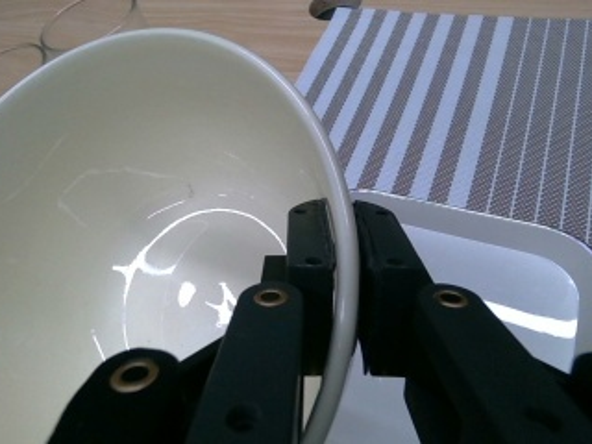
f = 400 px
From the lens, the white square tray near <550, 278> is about 0.20 m away.
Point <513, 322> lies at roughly 0.20 m from the camera.
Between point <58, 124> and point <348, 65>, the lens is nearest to point <58, 124>.
